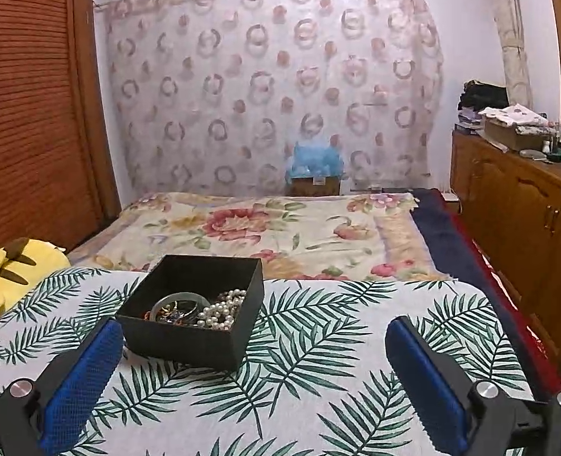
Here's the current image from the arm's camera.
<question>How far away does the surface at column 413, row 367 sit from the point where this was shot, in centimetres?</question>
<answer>About 9 centimetres.</answer>
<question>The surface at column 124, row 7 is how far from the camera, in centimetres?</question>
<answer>About 176 centimetres.</answer>
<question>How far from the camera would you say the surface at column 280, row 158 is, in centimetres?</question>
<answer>About 219 centimetres.</answer>
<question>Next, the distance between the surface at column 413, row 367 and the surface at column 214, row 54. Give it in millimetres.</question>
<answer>About 2235 millimetres.</answer>
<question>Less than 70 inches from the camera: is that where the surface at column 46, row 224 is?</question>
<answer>Yes.</answer>
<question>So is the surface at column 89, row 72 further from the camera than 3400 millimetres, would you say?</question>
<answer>No.</answer>
